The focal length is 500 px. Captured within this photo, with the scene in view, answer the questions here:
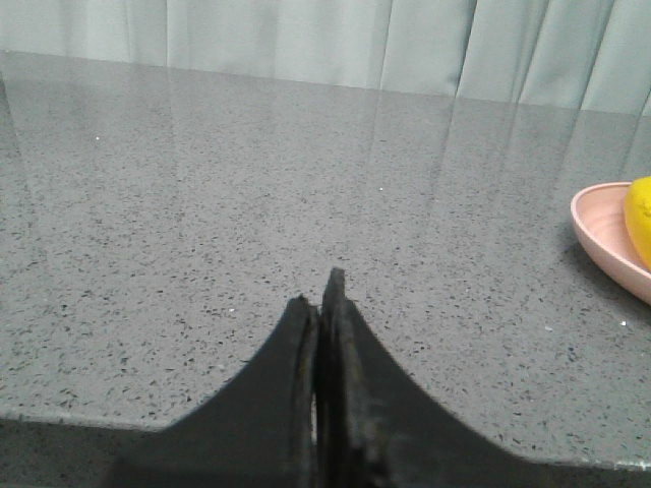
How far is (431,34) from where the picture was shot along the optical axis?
28.45 inches

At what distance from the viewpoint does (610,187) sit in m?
0.37

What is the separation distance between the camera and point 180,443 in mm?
61

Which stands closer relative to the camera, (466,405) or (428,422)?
(428,422)

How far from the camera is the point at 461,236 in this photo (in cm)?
33.7

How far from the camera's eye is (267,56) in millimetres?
748

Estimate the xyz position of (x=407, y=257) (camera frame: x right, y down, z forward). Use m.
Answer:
(0.049, 0.022, 0.304)

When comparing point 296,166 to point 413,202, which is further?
point 296,166

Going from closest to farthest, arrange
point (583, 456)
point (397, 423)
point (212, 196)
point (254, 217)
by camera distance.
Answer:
point (397, 423), point (583, 456), point (254, 217), point (212, 196)

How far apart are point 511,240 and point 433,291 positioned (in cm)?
9.5

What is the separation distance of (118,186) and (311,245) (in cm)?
15.4

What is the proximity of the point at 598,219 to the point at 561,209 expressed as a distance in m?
0.04

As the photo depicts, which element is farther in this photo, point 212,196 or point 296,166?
point 296,166

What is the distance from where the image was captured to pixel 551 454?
18.4 cm

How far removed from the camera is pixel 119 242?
28.9cm

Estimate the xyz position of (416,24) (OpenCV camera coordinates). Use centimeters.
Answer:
(12.9, -28.1, 71.7)

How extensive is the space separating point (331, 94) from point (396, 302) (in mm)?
498

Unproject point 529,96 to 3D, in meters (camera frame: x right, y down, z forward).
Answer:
(0.309, -0.191, 0.765)

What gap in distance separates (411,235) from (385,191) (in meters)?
0.07

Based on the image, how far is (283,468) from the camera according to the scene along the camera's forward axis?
5.6cm

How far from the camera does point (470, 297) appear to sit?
0.891 feet

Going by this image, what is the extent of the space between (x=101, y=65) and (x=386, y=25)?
1.364ft

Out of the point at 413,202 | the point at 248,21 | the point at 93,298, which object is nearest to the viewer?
the point at 93,298
